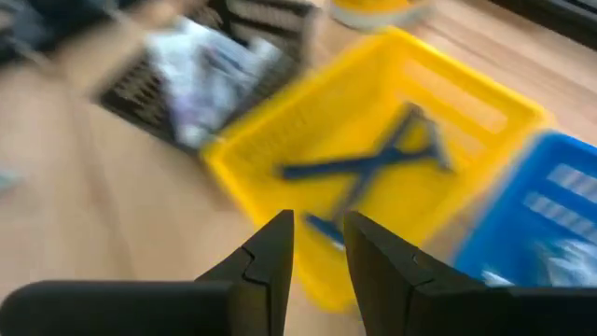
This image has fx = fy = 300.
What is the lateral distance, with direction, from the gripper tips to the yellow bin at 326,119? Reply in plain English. 1.1 centimeters to the right to line up with the yellow bin at 326,119.
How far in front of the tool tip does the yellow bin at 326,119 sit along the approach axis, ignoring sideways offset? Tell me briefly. Looks like 12.0 centimeters.
